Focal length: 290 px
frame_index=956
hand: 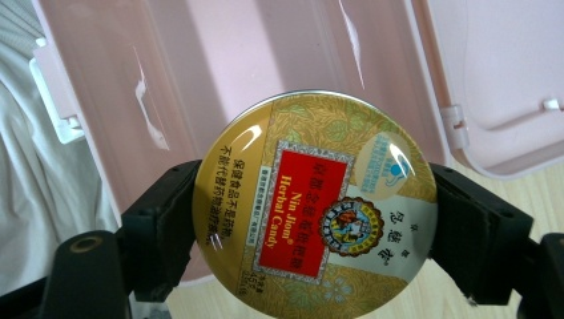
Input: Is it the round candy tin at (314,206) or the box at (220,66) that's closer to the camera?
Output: The closer one is the round candy tin.
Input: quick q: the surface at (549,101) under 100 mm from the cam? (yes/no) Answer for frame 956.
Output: no
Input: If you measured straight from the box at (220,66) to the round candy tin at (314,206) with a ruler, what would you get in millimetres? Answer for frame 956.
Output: approx 210 mm
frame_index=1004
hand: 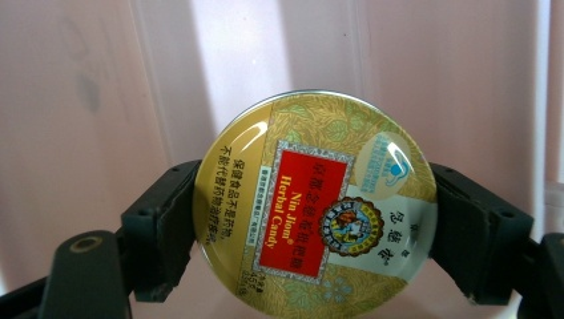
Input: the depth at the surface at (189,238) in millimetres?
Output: 78 mm from the camera.
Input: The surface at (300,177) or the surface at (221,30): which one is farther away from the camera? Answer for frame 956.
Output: The surface at (221,30) is further away.
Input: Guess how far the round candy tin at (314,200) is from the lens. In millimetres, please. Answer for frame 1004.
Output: Roughly 70 mm.
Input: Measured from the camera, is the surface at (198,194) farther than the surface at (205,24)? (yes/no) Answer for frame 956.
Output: no
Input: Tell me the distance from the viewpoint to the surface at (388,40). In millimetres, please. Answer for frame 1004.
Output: Around 192 mm.
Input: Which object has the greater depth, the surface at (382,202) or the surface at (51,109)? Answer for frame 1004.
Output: I think the surface at (51,109).
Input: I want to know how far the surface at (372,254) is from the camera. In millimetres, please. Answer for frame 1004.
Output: The surface at (372,254) sits about 73 mm away.
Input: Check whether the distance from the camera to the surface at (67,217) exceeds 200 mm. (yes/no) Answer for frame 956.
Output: yes
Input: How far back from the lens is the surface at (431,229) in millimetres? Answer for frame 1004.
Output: It's 74 mm away.
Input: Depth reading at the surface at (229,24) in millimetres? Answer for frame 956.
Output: Depth: 246 mm.
